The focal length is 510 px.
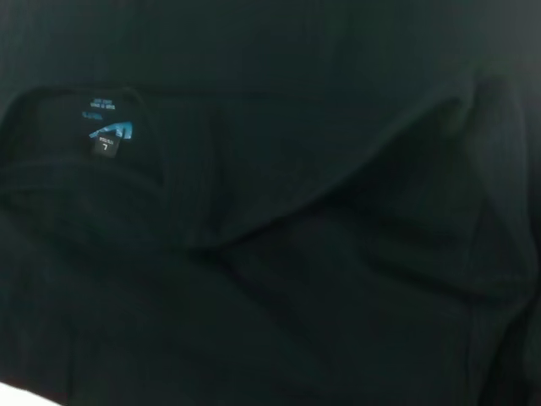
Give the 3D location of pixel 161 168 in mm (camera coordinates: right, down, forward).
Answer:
(-68, -21, 306)

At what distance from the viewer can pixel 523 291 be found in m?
0.20

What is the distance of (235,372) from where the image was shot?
23.9 centimetres

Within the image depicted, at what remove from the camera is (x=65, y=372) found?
278mm

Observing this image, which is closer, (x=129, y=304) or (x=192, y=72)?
(x=129, y=304)

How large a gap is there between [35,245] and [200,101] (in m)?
0.14

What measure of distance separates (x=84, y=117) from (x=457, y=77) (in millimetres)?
240

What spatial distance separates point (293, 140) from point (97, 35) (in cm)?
19.6

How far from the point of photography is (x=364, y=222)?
242 millimetres

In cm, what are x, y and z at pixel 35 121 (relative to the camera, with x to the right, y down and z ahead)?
(-17.2, -5.9, 37.0)

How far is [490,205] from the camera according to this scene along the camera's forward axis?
0.22 meters

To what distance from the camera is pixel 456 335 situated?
0.685ft

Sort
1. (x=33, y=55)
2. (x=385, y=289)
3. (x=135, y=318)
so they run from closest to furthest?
(x=385, y=289) → (x=135, y=318) → (x=33, y=55)

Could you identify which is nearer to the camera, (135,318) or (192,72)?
(135,318)

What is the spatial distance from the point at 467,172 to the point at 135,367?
0.612ft

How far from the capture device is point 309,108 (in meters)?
0.28

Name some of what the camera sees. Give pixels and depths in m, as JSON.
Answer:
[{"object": "shirt", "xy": [321, 270], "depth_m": 0.241}]

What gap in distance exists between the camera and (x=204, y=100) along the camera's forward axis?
31.2cm
